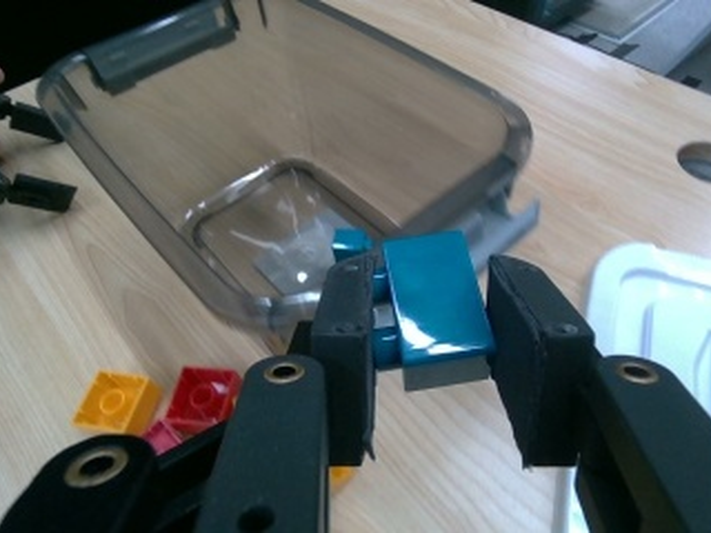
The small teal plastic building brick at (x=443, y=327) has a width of 19 mm.
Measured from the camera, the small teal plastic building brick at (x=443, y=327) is 96 mm away.
